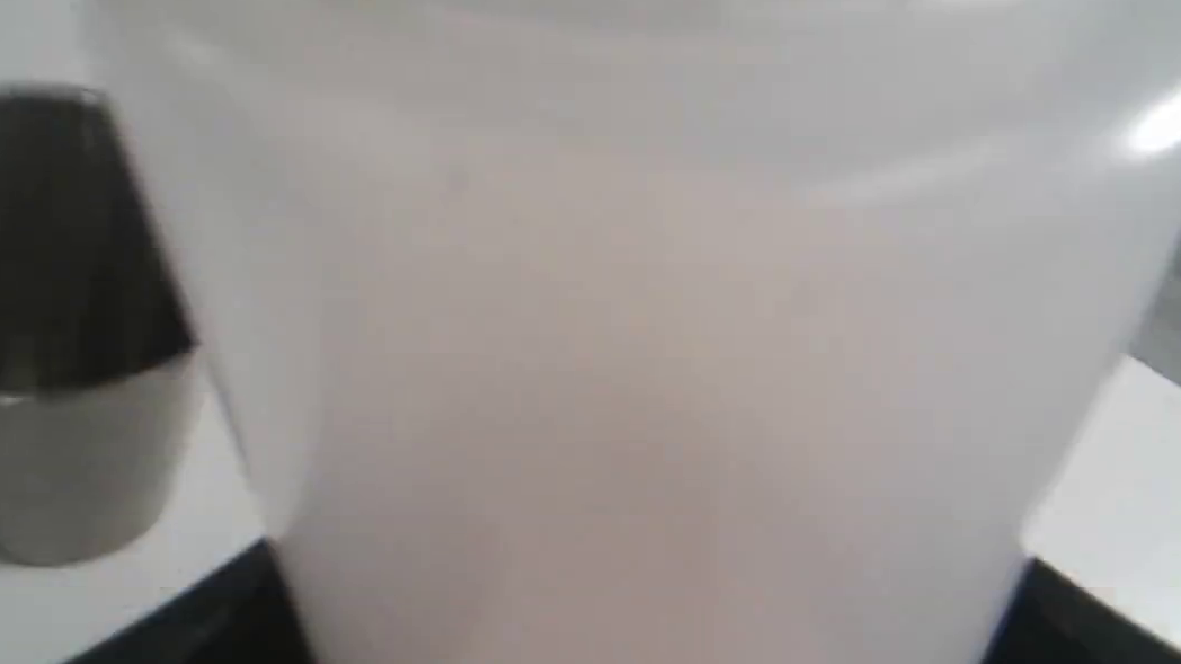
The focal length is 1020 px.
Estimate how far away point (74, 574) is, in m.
0.31
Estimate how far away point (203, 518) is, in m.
0.34
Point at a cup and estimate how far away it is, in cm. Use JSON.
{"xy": [42, 329], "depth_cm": 29.3}
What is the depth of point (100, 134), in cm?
25.7
